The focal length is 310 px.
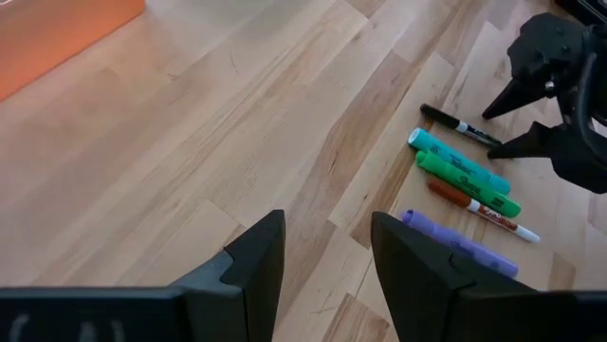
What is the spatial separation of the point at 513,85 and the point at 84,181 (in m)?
0.420

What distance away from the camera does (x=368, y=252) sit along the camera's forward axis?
26.2cm

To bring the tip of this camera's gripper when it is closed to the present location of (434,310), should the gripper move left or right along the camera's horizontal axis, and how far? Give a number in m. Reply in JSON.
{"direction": "right", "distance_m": 0.018}

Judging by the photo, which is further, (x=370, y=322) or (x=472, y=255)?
(x=472, y=255)

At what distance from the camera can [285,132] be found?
0.921 feet

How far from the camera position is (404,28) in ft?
1.294

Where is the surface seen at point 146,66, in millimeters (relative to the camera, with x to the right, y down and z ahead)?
(-136, -92, 262)

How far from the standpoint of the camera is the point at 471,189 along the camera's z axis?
0.309m

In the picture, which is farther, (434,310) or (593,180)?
(593,180)

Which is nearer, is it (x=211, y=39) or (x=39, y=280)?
(x=39, y=280)

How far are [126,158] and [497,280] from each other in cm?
24.3

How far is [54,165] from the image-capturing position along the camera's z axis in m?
0.213

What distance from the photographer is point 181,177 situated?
0.237 meters

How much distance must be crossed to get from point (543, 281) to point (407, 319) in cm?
32.3

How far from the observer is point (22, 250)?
0.622 ft

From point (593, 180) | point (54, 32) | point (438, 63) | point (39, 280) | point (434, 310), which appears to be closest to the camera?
point (434, 310)

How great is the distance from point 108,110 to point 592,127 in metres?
0.399

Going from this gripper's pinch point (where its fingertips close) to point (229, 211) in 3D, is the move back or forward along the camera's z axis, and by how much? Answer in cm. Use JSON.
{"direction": "forward", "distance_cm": 12.9}

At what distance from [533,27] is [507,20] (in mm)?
267

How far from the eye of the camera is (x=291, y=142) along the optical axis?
0.914ft

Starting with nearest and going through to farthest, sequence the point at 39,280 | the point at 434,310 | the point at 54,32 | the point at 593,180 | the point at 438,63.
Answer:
the point at 434,310
the point at 39,280
the point at 54,32
the point at 593,180
the point at 438,63

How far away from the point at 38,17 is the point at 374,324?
0.321 metres

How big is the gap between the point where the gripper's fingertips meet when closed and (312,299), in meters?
0.145

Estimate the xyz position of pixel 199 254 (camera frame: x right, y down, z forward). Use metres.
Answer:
(-0.076, 0.057, 0.220)

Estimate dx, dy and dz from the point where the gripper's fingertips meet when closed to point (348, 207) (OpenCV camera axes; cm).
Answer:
(2.8, 1.0, 16.2)

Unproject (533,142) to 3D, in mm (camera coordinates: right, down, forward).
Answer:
(224, -31, 298)

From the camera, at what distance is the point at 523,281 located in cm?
30.0
